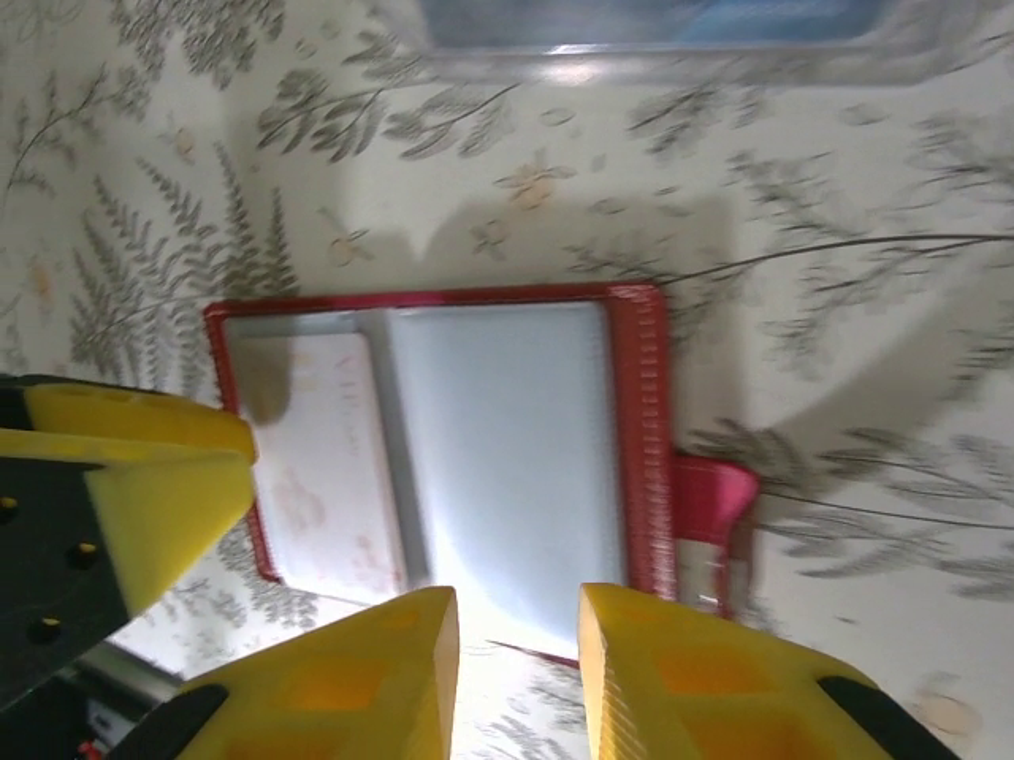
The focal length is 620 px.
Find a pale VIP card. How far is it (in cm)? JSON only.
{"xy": [308, 395], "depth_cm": 18.9}
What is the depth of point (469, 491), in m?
0.166
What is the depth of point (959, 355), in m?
0.113
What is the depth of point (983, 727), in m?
0.128
